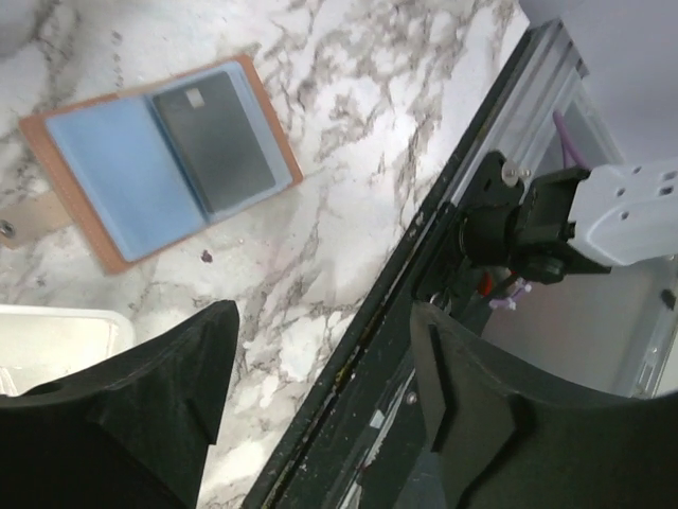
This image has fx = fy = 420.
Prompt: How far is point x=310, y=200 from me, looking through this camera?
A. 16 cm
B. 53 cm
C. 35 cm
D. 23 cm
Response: C

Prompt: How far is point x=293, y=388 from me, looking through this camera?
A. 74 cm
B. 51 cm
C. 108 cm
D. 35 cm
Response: D

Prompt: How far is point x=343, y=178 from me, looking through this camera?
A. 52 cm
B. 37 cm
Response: B

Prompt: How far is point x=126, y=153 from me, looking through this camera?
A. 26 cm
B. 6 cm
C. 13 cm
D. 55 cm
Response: A

